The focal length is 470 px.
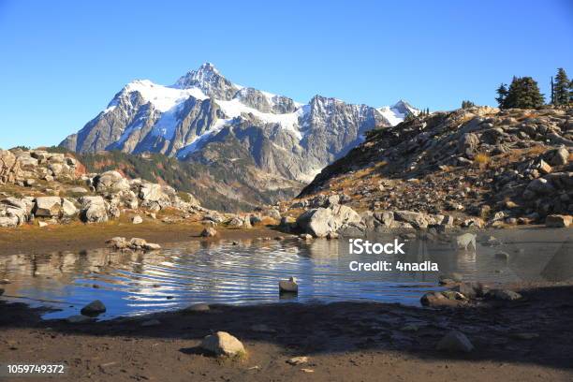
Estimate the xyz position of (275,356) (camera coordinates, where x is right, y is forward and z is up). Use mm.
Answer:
(-259, 11203, -3968)

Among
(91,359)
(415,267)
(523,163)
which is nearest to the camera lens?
(91,359)

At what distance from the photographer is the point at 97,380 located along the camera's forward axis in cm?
976

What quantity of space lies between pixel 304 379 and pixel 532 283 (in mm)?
13894

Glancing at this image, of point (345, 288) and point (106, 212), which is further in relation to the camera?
point (106, 212)

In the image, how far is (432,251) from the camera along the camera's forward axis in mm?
33250

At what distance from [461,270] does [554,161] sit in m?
38.3

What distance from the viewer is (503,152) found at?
63594 mm

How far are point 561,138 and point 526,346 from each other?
5891cm

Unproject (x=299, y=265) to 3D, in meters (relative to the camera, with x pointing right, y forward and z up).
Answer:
(0.74, 27.44, -4.38)

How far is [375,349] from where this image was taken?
1166 centimetres

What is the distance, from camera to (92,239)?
40.8 metres

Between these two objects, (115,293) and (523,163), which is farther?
(523,163)

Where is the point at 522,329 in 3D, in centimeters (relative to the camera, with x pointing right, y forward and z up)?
(669, 1321, -391)

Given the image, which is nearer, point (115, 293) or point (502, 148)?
point (115, 293)

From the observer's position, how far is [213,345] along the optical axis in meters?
11.1

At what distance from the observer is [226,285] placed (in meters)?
20.9

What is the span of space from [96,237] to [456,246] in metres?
30.5

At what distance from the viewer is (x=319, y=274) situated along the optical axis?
78.1ft

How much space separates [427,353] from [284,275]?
42.1ft

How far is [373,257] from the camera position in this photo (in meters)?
30.5

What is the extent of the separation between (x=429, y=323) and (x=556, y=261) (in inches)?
647

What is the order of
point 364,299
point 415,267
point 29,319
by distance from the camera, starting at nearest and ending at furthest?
point 29,319, point 364,299, point 415,267
